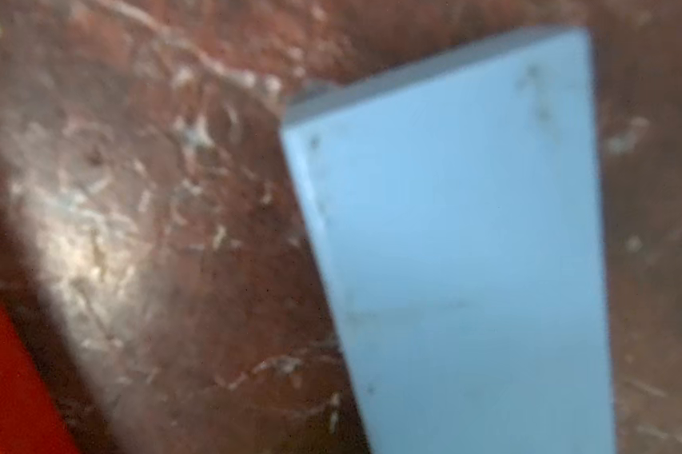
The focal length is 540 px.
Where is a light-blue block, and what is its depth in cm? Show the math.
Pixel: (441, 158)
Endpoints: (342, 345), (603, 275)
Size in the image = √((603 - 342)² + (345 - 275)²) = 270 px
Real size ≈ 2.8 cm
Depth = focal length · real size / size in the image = 540 · 2.8 / 270 = 5.6 cm
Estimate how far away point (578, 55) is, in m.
0.05
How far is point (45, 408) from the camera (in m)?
0.08
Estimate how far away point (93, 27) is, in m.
0.06
